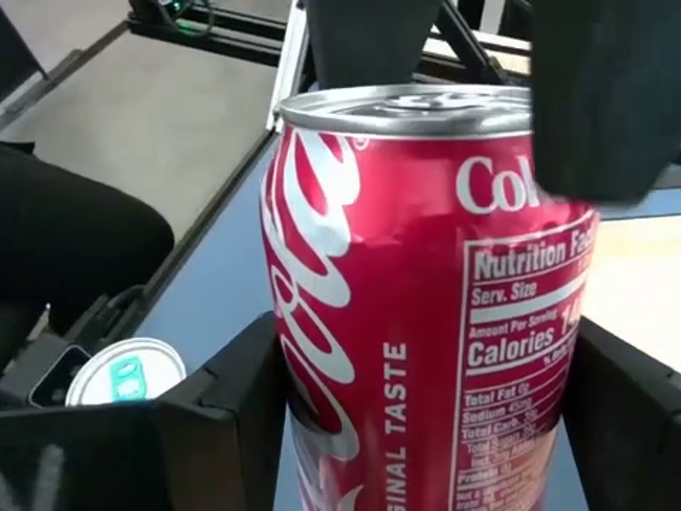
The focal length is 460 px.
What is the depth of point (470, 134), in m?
0.063
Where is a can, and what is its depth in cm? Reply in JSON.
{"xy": [427, 254], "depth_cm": 6.4}
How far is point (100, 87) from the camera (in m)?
2.078
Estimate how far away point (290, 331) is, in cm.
8.0
